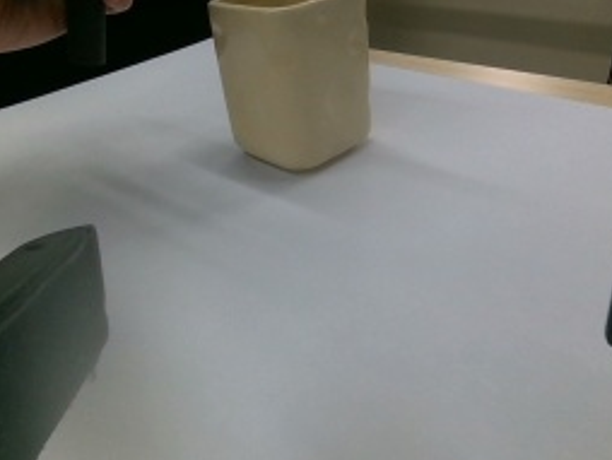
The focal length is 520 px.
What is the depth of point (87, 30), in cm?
33.3
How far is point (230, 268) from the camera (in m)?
0.279
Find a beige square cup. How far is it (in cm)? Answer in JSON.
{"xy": [287, 22], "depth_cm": 29.9}
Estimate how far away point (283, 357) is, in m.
0.222
